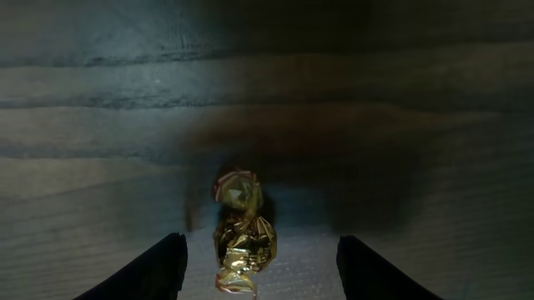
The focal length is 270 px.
how to center the jaws on the gold-wrapped candy at column 242, row 227? left or right, up or down, how much
Measure in centimeters. Leave out the unit. Positive means right and up.
-0.8, 0.8
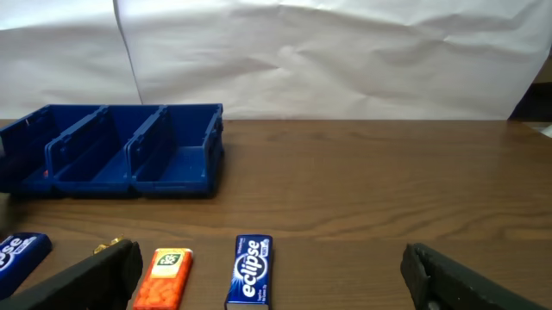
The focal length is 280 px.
how to center the jaws on the blue packet? left or right, up or down, how much
Measure in centimeters. Leave out the unit. Use signs: + is right and up.
-2.3, -14.2
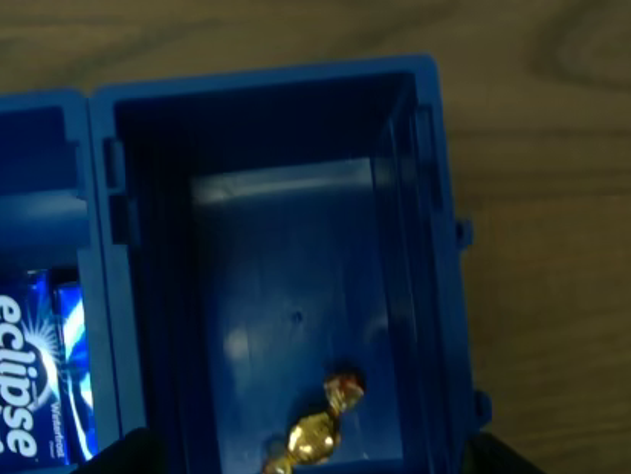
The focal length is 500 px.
how to center the jaws on the blue tray at column 445, row 275? left or right, up or down, how much
Measure in centimeters. Leave out the unit. Count right and up as positive.
3.5, 0.7
